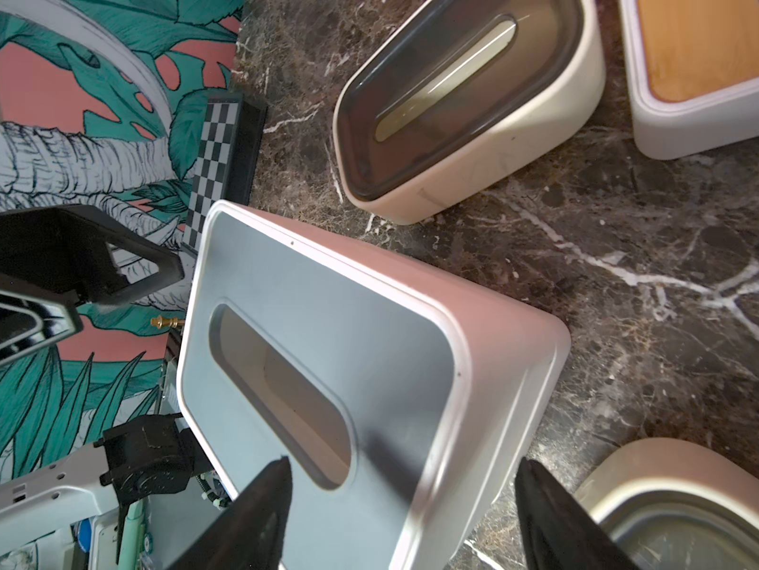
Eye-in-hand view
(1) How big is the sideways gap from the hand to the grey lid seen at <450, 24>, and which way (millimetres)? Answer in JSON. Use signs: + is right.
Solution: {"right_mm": 33}
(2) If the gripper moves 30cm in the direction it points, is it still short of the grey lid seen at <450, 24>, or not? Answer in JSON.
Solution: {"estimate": false}
